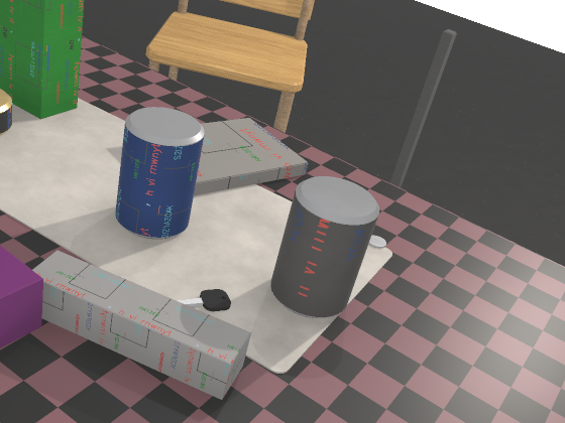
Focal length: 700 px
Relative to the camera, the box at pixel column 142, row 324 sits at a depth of 519 millimetres.
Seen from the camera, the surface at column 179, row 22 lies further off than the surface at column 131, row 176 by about 1492 millimetres.
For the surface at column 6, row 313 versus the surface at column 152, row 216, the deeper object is the surface at column 152, row 216.
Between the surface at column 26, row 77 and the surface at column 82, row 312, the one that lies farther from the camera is the surface at column 26, row 77.
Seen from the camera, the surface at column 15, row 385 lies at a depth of 492 millimetres.
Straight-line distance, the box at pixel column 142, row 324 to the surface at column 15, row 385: 99 millimetres.
